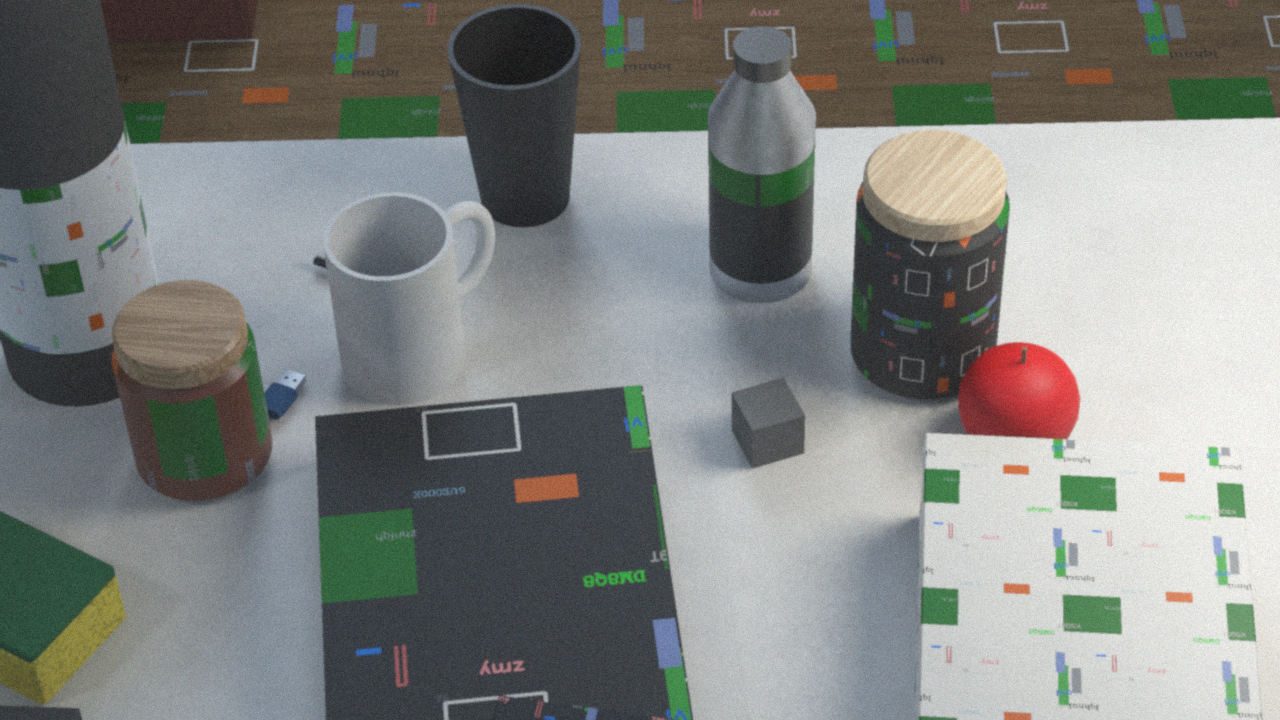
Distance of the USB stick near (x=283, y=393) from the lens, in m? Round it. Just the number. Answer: 1.5
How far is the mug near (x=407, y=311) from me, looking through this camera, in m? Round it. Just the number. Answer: 1.4
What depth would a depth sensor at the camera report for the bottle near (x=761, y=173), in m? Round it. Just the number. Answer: 1.4
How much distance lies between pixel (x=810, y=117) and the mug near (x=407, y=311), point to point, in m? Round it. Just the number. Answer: 0.2
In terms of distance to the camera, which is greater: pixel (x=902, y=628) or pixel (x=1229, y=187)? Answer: pixel (x=1229, y=187)
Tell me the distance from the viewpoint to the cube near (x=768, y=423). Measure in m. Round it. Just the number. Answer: 1.4
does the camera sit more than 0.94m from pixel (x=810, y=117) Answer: yes
